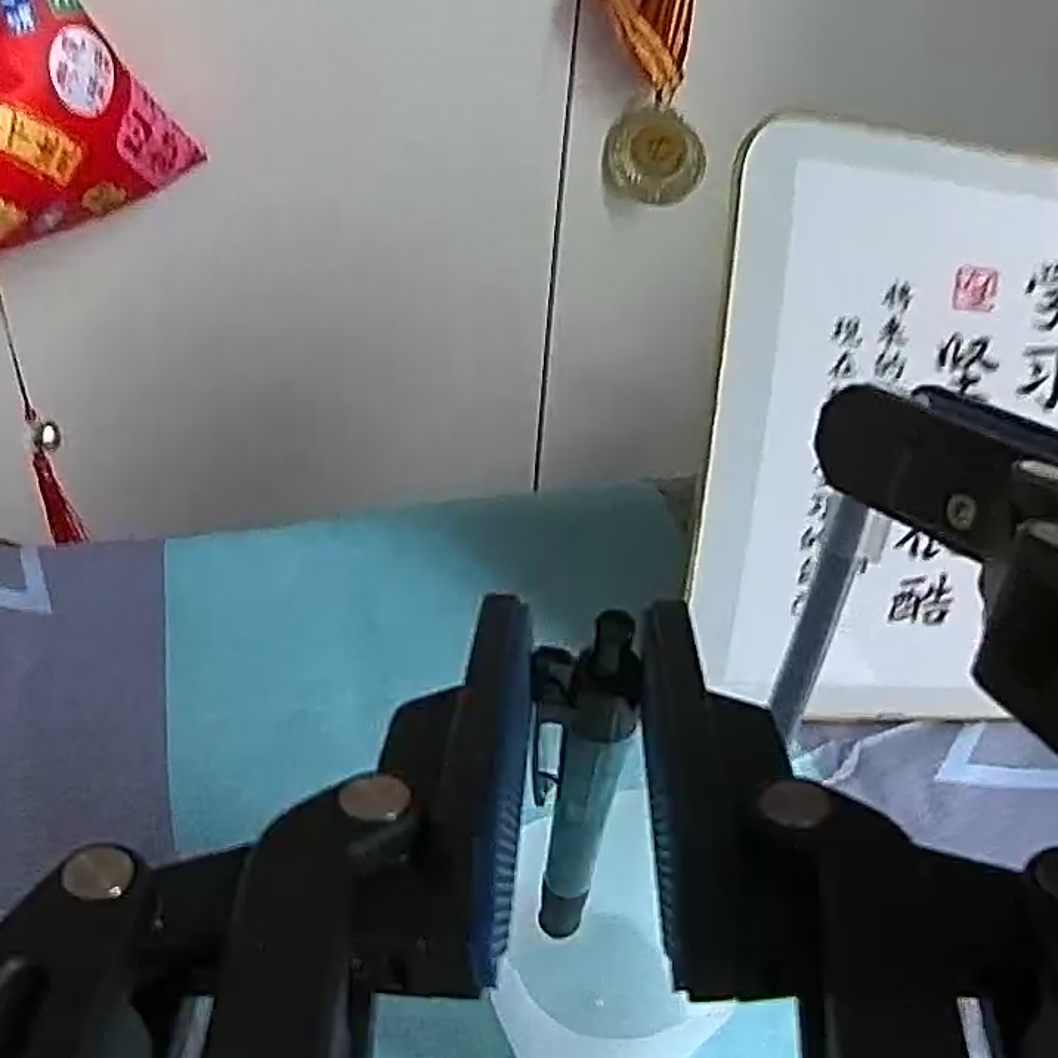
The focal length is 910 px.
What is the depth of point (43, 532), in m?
0.610
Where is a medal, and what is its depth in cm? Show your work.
Position in the image: (652, 149)
Opposite edges: (611, 129), (700, 183)
Apparent size = √((700 − 611)² + (183 − 129)²) = 104 px
True size ≈ 6.9 cm
Distance from the camera = focal length × true size ÷ apparent size = 910 × 6.9 ÷ 104 = 60.4 cm
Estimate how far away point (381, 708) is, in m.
0.342
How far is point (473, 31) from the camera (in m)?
0.498
